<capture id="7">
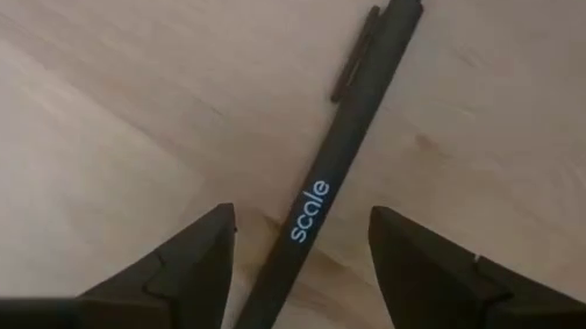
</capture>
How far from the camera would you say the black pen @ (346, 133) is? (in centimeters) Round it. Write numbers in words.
eleven centimetres
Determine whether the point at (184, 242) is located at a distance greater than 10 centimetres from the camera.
no
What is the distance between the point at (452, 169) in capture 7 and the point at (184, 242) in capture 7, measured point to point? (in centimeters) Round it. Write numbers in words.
eight centimetres
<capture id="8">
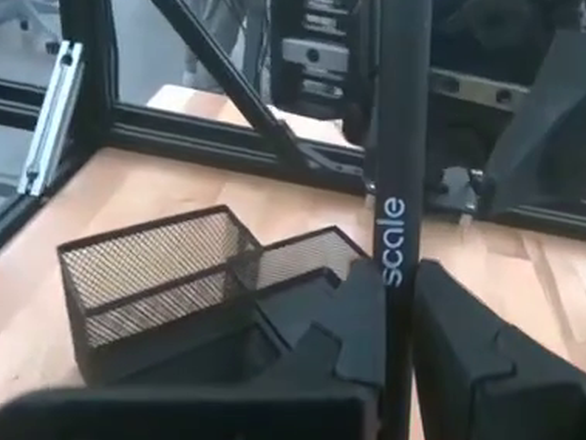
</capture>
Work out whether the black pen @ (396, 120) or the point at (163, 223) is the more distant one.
the point at (163, 223)
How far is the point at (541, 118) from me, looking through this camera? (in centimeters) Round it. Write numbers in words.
fifteen centimetres
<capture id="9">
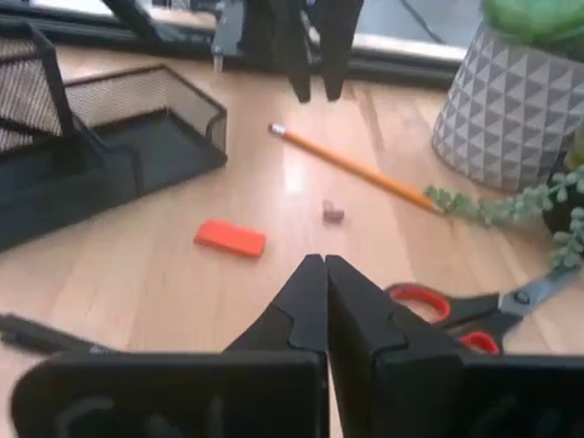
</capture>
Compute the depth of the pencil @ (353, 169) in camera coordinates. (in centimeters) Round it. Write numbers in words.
thirty-seven centimetres
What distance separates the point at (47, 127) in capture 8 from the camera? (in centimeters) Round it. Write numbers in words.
forty-eight centimetres
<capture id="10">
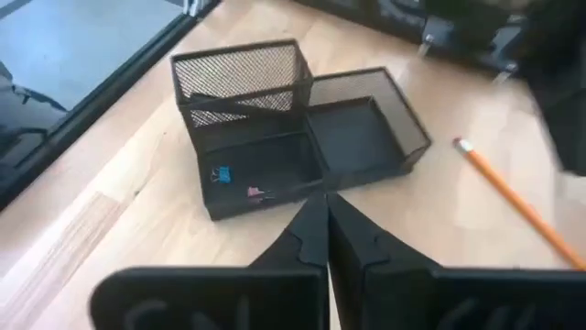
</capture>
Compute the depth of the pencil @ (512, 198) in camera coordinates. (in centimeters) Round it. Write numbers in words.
thirty centimetres
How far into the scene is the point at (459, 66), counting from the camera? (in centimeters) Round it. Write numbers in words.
forty centimetres
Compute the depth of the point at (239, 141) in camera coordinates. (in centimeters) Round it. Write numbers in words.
twenty-nine centimetres
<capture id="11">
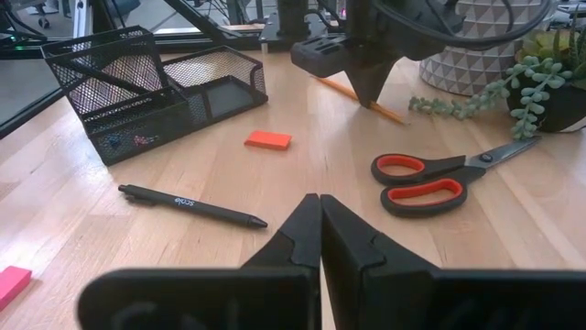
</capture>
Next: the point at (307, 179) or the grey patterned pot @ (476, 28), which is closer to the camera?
the point at (307, 179)
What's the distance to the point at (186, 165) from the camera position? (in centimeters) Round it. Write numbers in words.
thirty centimetres
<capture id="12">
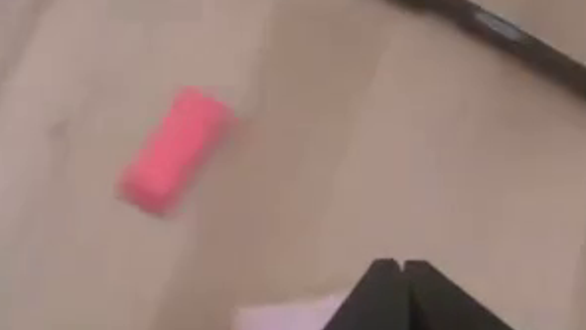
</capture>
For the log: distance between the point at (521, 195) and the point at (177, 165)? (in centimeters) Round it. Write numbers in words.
thirteen centimetres
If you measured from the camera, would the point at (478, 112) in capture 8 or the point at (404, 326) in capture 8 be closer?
the point at (404, 326) in capture 8
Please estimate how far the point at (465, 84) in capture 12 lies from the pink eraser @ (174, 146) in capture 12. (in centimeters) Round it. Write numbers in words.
twelve centimetres
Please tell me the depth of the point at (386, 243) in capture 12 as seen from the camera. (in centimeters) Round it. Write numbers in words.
twenty-four centimetres
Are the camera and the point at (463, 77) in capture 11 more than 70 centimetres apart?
no
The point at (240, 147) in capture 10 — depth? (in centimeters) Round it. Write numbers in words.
twenty-nine centimetres
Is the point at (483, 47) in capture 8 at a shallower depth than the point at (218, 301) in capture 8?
yes
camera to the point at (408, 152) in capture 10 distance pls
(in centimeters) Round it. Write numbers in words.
twenty-nine centimetres
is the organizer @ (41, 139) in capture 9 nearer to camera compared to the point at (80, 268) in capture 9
no
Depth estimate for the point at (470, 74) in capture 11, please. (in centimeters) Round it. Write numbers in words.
thirty-six centimetres
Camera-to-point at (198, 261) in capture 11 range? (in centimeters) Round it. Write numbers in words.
twenty-one centimetres
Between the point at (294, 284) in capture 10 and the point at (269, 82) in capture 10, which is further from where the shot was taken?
the point at (269, 82) in capture 10
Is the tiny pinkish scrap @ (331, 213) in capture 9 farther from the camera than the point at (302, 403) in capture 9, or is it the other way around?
the tiny pinkish scrap @ (331, 213) in capture 9
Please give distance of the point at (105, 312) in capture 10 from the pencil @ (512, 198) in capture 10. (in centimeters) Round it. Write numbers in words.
thirty-six centimetres
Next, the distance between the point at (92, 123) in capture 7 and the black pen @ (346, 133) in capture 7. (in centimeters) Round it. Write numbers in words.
seven centimetres
